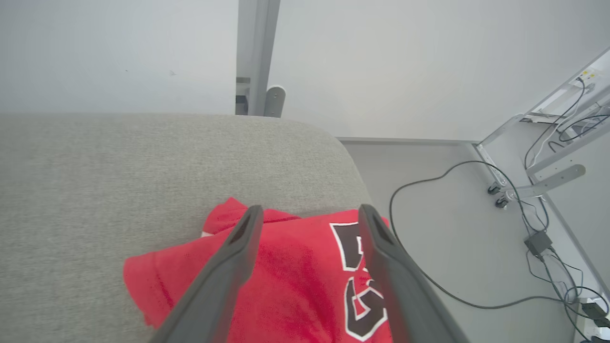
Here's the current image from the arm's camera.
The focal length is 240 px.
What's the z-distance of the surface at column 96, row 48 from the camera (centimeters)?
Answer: Approx. 32.6 centimeters
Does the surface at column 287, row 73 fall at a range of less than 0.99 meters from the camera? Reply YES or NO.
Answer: YES
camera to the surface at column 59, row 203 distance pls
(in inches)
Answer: Approx. 7.9 inches
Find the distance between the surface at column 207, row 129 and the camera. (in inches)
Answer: Approx. 12.0 inches
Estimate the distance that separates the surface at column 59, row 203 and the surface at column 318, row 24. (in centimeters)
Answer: Approx. 49.0 centimeters
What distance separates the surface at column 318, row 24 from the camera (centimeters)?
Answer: Approx. 47.0 centimeters
